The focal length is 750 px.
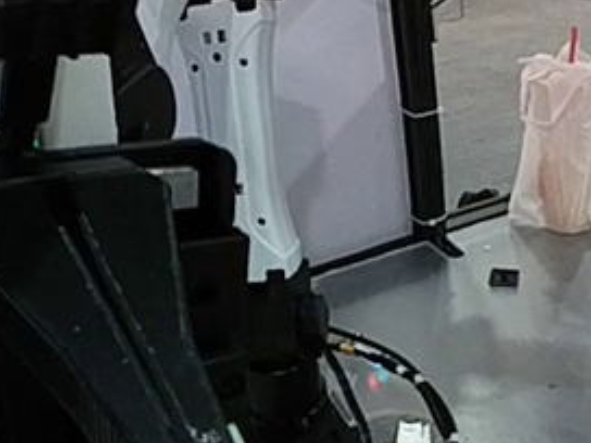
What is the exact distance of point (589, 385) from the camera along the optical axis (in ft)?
1.903

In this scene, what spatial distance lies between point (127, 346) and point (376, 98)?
69.3 cm

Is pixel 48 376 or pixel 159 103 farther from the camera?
pixel 159 103

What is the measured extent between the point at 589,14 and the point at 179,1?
4346 millimetres

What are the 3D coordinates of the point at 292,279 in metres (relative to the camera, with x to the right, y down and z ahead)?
(-0.002, 0.040, 0.521)

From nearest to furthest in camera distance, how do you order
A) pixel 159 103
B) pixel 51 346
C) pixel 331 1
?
pixel 51 346 → pixel 159 103 → pixel 331 1

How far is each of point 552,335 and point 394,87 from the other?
0.990ft

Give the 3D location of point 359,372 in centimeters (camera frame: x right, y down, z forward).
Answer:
(5.7, 13.1, 64.4)

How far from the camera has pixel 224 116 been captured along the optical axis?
48.7 centimetres

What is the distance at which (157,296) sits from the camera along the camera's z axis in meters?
0.114

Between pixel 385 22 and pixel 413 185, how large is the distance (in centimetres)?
18.5

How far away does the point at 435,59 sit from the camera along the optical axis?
761mm

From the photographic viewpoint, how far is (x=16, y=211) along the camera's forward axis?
0.121m

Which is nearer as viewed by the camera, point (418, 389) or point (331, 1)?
point (418, 389)

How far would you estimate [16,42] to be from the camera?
121mm

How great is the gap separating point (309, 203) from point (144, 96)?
0.527 m

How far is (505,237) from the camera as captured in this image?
0.817 m

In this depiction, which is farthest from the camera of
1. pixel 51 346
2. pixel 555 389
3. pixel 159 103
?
pixel 555 389

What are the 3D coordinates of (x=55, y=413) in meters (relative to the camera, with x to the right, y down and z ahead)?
(-0.044, 0.035, 0.128)

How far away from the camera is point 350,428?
57.5 centimetres

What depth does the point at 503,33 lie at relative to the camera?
13.108 feet

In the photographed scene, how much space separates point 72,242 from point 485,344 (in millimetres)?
584
